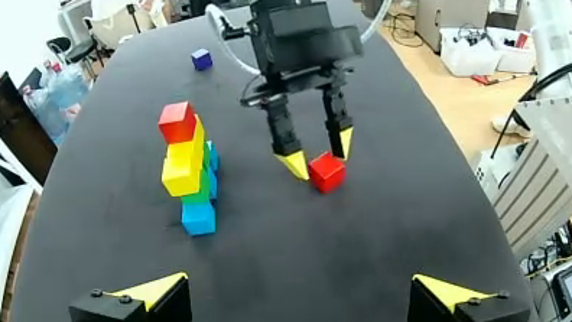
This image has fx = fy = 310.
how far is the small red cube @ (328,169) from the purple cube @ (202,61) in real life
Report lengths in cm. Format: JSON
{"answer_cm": 37.5}
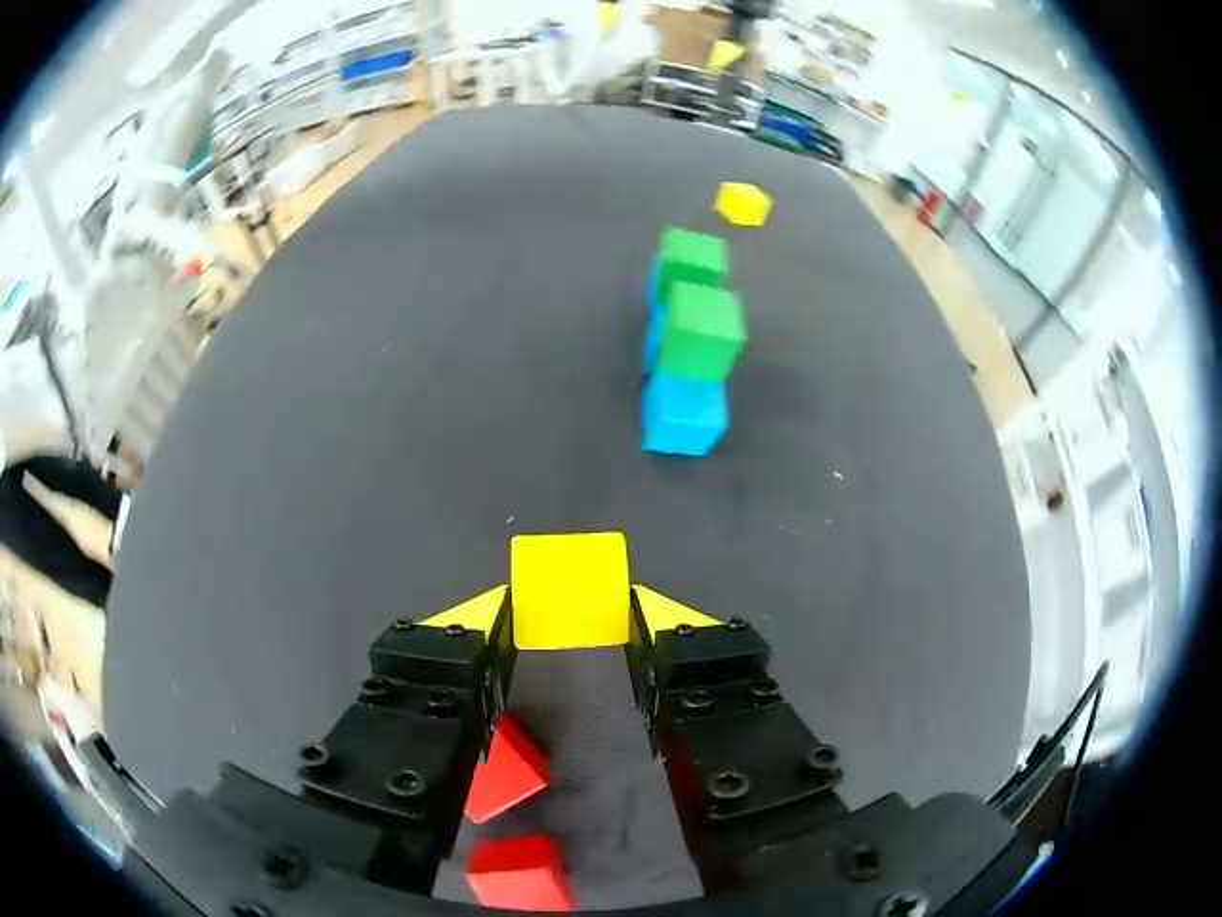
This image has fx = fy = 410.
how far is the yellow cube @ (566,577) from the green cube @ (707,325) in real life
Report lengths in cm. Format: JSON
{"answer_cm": 10.7}
